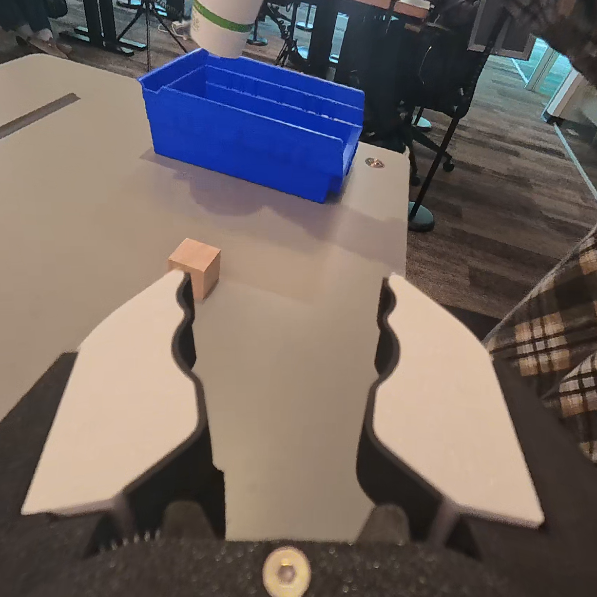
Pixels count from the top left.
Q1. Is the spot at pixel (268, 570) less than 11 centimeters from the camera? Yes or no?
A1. yes

